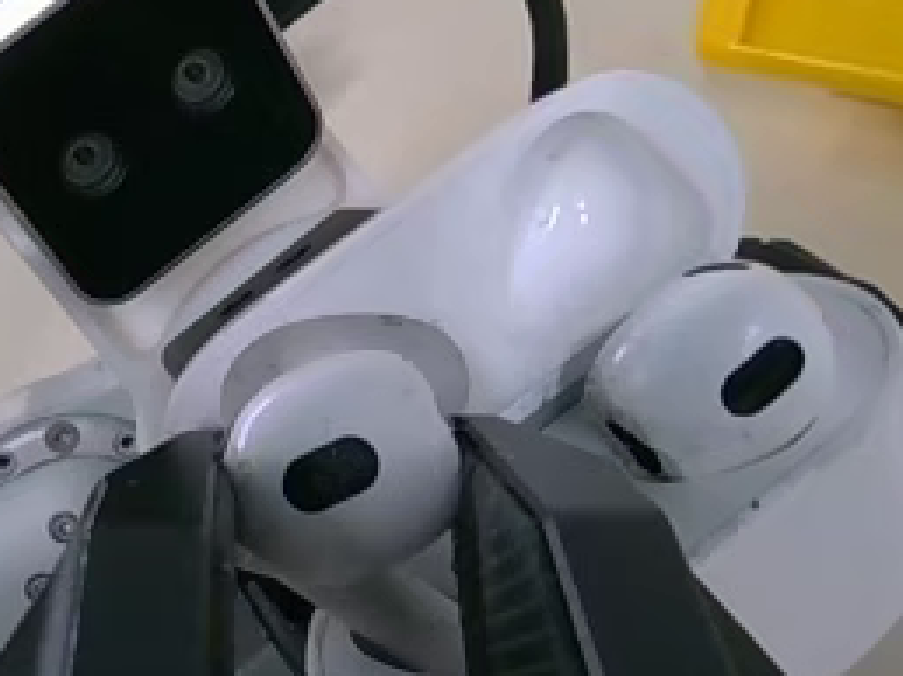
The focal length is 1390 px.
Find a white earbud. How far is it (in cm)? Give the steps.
Position in the image: (715, 376)
Edges: (603, 427), (819, 319)
Size in pixels = sqrt((819 - 603)^2 + (427 - 319)^2) = 241 px
True size: about 2.2 cm
Depth = focal length * true size / size in pixels = 1390 * 2.2 / 241 = 12.7 cm
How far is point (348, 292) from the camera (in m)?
0.126
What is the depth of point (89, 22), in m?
0.160
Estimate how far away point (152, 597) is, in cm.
7.2
